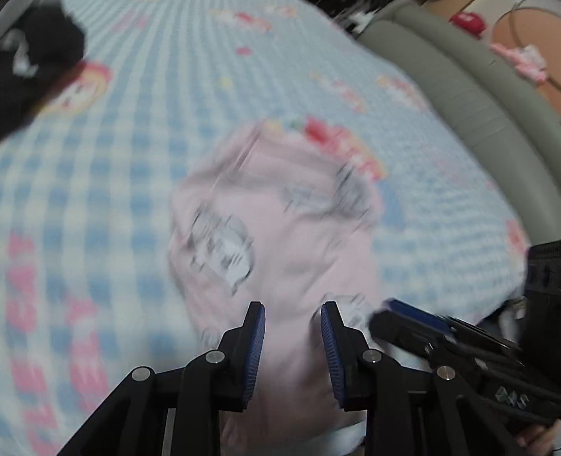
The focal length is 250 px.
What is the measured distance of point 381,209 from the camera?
0.273m

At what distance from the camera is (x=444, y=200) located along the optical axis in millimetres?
382

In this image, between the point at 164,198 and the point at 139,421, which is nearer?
the point at 139,421

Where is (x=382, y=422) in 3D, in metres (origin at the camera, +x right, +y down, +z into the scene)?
(0.024, 0.046, 0.043)

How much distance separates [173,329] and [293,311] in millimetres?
63

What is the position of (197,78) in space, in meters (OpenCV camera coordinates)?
(-0.102, -0.184, 0.253)

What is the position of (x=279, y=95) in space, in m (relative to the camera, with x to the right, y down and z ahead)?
(-0.003, -0.190, 0.322)

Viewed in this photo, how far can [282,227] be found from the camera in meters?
0.130

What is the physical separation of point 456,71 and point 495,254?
866mm

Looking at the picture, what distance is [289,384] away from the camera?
106mm

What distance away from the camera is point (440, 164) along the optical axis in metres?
0.470

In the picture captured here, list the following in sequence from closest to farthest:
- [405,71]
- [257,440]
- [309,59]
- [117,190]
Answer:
[257,440], [117,190], [309,59], [405,71]

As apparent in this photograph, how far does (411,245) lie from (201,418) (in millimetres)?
267

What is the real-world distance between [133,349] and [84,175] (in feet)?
0.384

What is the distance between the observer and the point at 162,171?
0.523 feet

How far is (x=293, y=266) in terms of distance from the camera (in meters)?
0.125

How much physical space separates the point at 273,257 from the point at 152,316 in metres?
0.071

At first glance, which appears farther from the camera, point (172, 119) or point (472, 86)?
point (472, 86)

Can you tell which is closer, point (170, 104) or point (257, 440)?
point (257, 440)

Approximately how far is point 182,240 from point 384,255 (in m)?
0.185

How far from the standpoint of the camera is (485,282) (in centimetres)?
28.8

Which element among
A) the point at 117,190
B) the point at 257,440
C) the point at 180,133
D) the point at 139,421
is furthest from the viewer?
the point at 180,133

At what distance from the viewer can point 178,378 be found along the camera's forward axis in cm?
6.3
